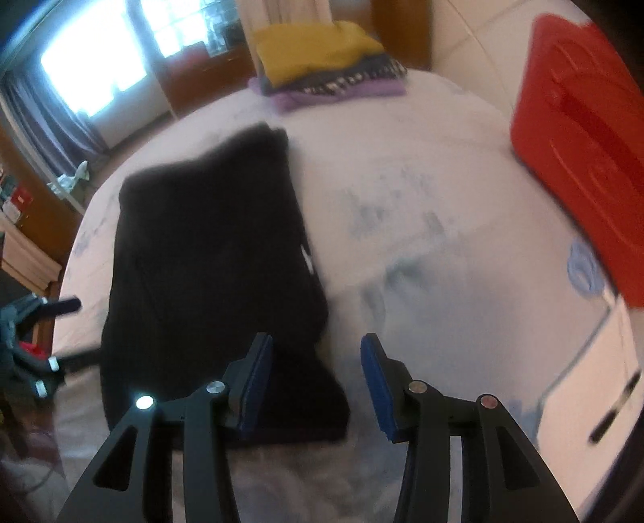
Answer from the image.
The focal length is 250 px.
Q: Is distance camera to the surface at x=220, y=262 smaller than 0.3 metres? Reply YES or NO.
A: YES
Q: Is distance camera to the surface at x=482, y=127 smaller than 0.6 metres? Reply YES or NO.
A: YES
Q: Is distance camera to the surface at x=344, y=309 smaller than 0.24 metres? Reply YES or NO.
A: YES
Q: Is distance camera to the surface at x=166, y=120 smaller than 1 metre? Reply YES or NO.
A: NO
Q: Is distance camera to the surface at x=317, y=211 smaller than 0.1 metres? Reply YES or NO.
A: NO
